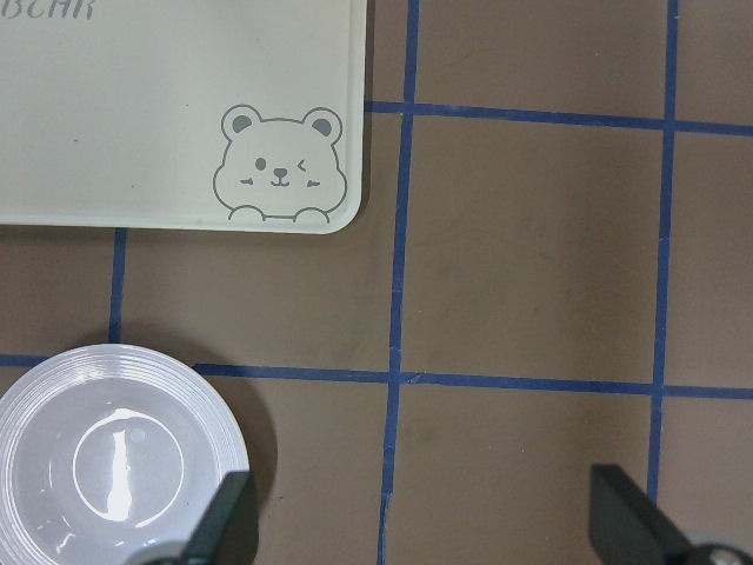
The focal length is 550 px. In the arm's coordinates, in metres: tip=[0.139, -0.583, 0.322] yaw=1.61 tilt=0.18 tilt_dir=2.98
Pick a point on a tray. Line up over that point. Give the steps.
Tray: at (192, 114)
Spot straight below the gripper: (381, 373)
Gap right in the image ≈ -0.161 m
Gap up in the image ≈ 0.228 m
Image right, in the arm's axes = (cos(yaw), sin(yaw)) = (cos(1.61), sin(1.61)) = (-0.039, 0.999)
Image up, in the arm's axes = (-sin(yaw), cos(yaw)) = (-0.999, -0.039)
Move = gap right · image right + gap up · image up = -0.161 · (-0.039, 0.999) + 0.228 · (-0.999, -0.039) = (-0.221, -0.170) m
Target = tip + move = (0.139, -0.583) + (-0.221, -0.170) = (-0.082, -0.753) m
Distance to move = √((-0.221)² + (-0.170)²) = 0.279 m
Already lined up (within 0.02 m)? 0.279 ≥ 0.02, so no
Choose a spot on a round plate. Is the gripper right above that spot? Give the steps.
Round plate: at (121, 444)
Spot straight below the gripper: (381, 373)
Gap right in the image ≈ -0.224 m
Gap up in the image ≈ -0.056 m
Image right, in the arm's axes = (cos(yaw), sin(yaw)) = (cos(1.61), sin(1.61)) = (-0.039, 0.999)
Image up, in the arm's axes = (-sin(yaw), cos(yaw)) = (-0.999, -0.039)
Move = gap right · image right + gap up · image up = -0.224 · (-0.039, 0.999) + (-0.056) · (-0.999, -0.039) = (0.065, -0.222) m
Target = tip + move = (0.139, -0.583) + (0.065, -0.222) = (0.204, -0.805) m
Distance to move = √(0.065² + (-0.222)²) = 0.231 m
Lined up (within 0.02 m)? 0.231 ≥ 0.02, so no
